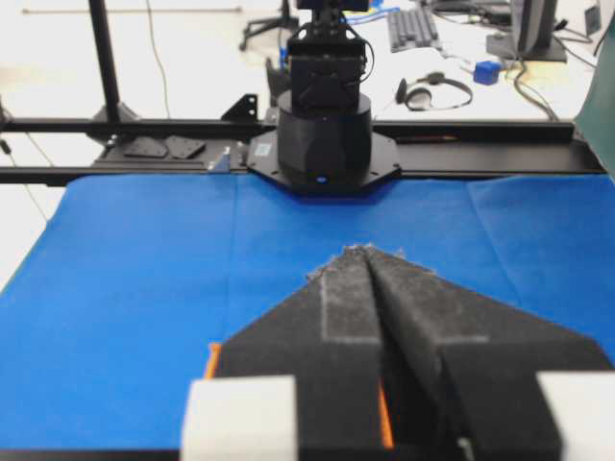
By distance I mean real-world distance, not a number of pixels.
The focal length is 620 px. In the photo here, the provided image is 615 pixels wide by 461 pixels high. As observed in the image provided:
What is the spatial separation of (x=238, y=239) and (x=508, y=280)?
282 millimetres

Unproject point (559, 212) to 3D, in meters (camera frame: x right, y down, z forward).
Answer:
(0.292, -0.031, 0.712)

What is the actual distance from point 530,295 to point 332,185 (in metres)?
0.255

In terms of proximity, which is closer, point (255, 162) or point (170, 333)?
point (170, 333)

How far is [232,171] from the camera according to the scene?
80.1cm

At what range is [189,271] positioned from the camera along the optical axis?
0.639 meters

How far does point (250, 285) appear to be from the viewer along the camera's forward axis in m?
0.615

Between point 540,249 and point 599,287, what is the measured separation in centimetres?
7.4

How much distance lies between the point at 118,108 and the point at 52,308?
15.14 inches

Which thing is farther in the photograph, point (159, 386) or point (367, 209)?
point (367, 209)

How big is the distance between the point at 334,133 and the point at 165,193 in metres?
0.219

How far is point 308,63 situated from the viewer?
0.664 metres

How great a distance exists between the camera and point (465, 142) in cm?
85.2

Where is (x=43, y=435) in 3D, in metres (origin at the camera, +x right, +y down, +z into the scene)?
(-0.193, 0.146, 0.463)

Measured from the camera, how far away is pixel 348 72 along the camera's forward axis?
669mm

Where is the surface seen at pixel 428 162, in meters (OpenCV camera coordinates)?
(0.159, -0.098, 0.797)

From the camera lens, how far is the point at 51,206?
78.6 cm

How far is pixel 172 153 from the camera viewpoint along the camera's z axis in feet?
2.744

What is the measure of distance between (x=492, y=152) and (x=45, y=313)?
0.579 m

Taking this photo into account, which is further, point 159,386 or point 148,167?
point 148,167

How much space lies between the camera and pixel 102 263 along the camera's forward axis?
64.6 centimetres
